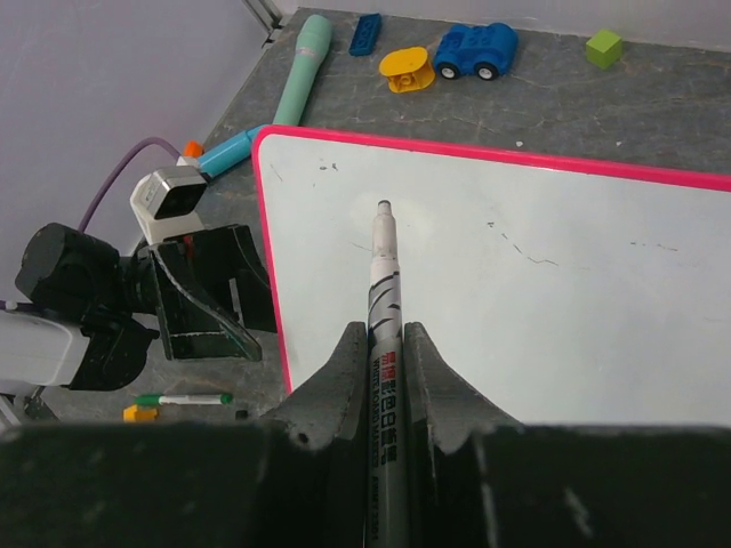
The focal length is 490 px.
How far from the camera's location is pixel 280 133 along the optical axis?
344 mm

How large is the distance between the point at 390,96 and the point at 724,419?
52.2cm

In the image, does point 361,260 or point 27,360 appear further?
point 27,360

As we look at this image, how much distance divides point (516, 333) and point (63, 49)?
686 mm

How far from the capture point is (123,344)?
1.551 feet

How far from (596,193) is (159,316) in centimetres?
34.7

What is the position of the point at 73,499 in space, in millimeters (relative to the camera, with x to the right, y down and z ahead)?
(-18, 14, 31)

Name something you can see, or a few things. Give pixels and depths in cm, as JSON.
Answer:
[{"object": "marker", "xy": [383, 274], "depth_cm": 14.2}]

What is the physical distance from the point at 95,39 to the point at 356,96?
35.7 centimetres

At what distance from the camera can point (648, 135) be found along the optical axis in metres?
0.458

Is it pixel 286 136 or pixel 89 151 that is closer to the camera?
pixel 286 136

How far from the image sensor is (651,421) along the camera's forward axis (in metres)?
0.250

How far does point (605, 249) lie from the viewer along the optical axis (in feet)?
0.777

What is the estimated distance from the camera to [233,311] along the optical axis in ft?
1.752

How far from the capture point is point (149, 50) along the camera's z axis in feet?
2.389

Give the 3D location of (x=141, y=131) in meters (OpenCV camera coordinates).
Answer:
(-0.337, -0.215, 0.762)

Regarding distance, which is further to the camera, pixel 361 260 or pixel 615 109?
pixel 615 109

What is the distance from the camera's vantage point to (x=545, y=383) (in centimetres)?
28.1
